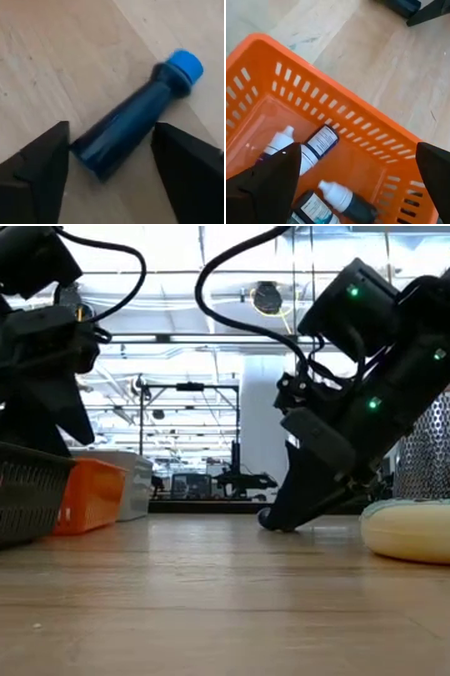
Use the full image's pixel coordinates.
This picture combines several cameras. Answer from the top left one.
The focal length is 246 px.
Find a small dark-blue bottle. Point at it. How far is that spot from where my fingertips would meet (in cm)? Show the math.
Where the fingertips would meet: at (110, 130), depth ≈ 10.9 cm
Small dark-blue bottle: at (135, 113), depth ≈ 9.0 cm
Ahead = object depth − fingertip depth = 9.0 − 10.9 = -1.9 cm
Right of the fingertips ≈ 0.7 cm
Down from the fingertips ≈ -0.9 cm
Distance = √(ahead² + right² + down²) = √((-1.9)² + 0.7² + (-0.9)²) = 2.2 cm
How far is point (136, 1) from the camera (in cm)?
11.7
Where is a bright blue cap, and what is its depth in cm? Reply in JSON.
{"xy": [182, 65], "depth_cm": 9.4}
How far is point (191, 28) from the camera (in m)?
0.11
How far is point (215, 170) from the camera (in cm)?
6.3
